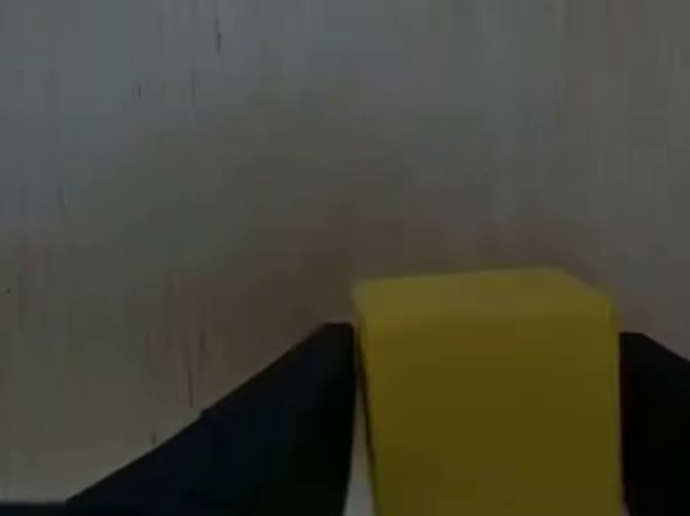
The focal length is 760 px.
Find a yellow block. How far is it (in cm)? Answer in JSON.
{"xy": [489, 345], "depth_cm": 8.9}
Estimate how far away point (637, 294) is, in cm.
11.9
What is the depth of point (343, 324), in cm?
10.6
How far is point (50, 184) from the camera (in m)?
0.106
